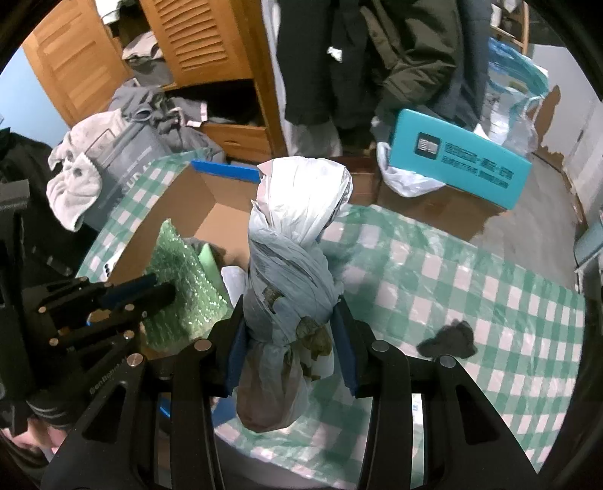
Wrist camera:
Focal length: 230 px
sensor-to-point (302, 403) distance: 99 mm
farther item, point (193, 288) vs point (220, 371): point (193, 288)
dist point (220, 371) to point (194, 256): 120 mm
